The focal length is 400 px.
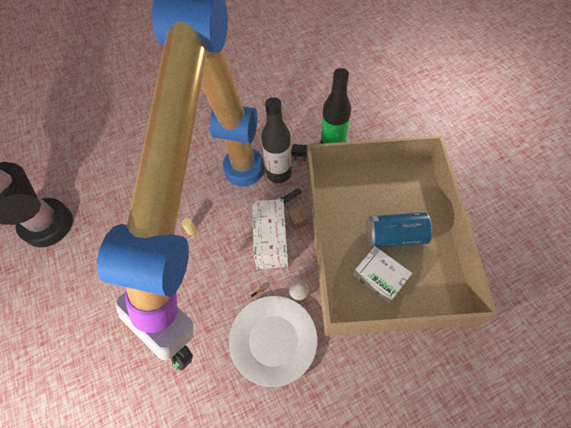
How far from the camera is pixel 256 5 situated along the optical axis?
4.080 feet

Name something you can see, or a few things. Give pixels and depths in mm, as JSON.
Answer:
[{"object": "plate", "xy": [273, 341], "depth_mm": 769}, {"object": "plug", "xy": [299, 151], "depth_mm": 956}, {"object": "box", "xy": [382, 274], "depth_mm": 786}, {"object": "bottle", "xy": [276, 143], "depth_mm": 812}]

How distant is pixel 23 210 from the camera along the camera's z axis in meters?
0.775

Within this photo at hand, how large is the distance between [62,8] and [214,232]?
0.955 metres

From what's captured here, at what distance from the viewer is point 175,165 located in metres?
0.476

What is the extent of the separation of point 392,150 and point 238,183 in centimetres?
36.0

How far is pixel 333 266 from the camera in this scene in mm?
837

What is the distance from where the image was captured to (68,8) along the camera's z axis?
1.266 meters

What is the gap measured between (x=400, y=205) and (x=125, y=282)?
0.632 meters

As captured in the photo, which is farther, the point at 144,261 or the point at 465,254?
the point at 465,254

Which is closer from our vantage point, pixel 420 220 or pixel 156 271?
pixel 156 271

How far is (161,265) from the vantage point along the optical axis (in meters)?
0.431

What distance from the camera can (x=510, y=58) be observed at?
1.104 meters

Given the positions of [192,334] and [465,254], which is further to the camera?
[465,254]

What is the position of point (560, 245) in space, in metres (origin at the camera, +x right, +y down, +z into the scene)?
(0.576, 0.065, 0.846)

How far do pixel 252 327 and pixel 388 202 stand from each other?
15.86 inches

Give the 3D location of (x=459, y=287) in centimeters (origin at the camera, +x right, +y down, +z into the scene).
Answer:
(34.7, 14.7, 80.7)

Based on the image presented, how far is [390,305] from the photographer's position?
795mm
